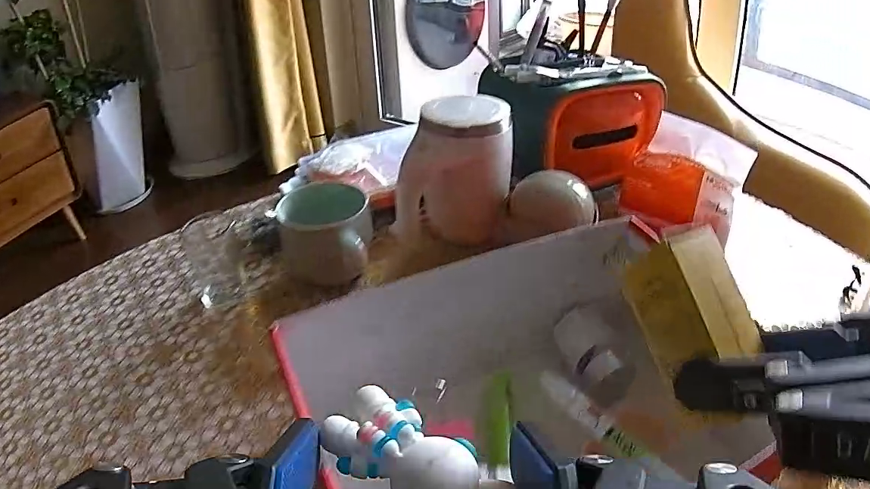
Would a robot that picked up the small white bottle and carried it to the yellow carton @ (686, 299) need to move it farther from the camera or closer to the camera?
Closer
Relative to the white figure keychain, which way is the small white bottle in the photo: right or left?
Right
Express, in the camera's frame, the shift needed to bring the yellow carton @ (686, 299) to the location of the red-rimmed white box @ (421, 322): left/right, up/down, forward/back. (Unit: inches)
3.7 inches left, 0.7 inches down and 7.6 inches forward
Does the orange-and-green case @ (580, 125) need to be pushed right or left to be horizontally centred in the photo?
Left
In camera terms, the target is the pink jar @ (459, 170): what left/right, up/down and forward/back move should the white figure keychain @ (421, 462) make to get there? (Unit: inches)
1.6 inches right, 6.1 inches up and 14.8 inches forward
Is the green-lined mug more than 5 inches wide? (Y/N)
N
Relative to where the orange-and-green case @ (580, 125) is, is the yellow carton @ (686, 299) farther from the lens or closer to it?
Closer
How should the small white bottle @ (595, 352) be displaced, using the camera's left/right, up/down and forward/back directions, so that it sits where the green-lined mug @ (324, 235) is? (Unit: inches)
8.2 inches left, 3.7 inches up and 3.4 inches forward
